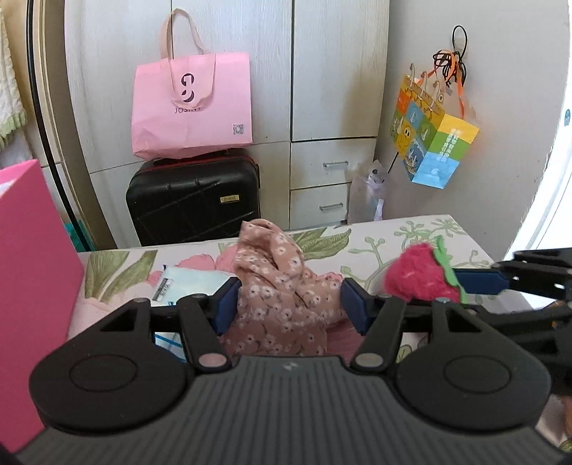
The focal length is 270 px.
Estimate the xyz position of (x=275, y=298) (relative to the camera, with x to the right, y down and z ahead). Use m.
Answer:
(-0.006, 0.038, 0.127)

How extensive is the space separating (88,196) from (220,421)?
1208mm

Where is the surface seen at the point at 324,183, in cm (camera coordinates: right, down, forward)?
(13.6, -14.3, 101.1)

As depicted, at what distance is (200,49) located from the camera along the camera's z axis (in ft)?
2.009

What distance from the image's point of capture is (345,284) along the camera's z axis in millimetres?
135

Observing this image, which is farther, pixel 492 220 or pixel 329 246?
pixel 492 220

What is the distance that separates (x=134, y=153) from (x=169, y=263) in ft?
1.698

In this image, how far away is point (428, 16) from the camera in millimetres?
538

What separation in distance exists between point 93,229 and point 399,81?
132.3 centimetres

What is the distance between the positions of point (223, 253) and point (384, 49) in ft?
2.966

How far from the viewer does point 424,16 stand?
0.554 m

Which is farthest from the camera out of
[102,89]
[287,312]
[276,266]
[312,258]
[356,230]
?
[102,89]

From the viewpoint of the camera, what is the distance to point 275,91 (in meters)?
0.753

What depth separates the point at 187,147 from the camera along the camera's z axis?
620 millimetres

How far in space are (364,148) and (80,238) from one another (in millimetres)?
1020

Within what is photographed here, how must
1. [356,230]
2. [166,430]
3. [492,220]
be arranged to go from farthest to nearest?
[492,220], [356,230], [166,430]

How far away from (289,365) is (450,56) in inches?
28.24

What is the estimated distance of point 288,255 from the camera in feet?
0.474

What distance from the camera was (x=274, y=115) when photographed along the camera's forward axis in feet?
2.621

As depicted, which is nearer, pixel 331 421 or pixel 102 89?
pixel 331 421

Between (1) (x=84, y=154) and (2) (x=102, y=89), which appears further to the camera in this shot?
(1) (x=84, y=154)

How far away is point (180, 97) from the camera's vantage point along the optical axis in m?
0.585

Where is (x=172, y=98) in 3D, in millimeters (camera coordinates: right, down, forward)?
(-296, -311, 581)
